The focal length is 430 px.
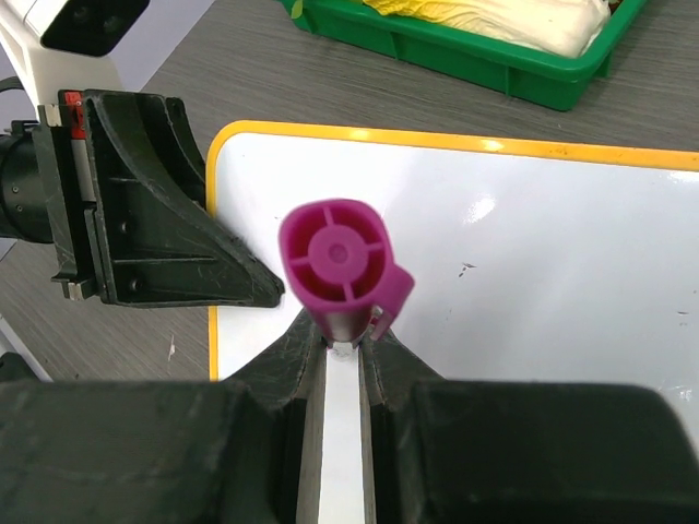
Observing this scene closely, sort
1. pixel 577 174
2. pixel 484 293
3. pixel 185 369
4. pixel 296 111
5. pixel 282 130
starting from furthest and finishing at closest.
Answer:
1. pixel 296 111
2. pixel 185 369
3. pixel 282 130
4. pixel 484 293
5. pixel 577 174

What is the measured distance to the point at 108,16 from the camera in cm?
19.1

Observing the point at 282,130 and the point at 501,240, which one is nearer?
the point at 501,240

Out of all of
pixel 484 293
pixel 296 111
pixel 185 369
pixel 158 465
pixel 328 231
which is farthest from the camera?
pixel 296 111

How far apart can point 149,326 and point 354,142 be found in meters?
0.33

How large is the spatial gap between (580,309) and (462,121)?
272 millimetres

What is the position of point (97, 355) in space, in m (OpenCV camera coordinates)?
(-0.251, 0.093, 0.420)

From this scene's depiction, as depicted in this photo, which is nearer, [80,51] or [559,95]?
[80,51]

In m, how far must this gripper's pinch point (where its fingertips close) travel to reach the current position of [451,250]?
0.05

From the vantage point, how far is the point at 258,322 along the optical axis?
0.743ft

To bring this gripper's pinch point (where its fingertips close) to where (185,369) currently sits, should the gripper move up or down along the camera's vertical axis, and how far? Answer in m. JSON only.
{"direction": "down", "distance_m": 0.078}

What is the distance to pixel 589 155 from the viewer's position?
0.457ft

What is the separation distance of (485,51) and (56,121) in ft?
0.96

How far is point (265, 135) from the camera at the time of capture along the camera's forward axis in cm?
19.9

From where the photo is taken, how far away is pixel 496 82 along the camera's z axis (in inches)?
14.40

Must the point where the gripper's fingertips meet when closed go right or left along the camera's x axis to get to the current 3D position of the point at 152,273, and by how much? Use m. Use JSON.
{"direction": "left", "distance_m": 0.096}

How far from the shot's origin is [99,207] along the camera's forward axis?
0.19 metres

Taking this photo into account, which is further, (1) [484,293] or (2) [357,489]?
(2) [357,489]

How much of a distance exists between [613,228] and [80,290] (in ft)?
0.73

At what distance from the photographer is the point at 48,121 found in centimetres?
18.0

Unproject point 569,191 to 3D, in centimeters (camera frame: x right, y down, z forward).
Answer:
(7.5, -2.4, 14.5)

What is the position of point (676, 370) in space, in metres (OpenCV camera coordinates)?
(0.108, 0.036, 0.141)

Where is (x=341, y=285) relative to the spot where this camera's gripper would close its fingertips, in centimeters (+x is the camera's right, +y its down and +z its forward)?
(0.2, -1.5, -9.3)

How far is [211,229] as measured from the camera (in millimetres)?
204

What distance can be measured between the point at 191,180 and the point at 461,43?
0.802 ft

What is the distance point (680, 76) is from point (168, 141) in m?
0.38

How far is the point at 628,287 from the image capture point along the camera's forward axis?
143mm
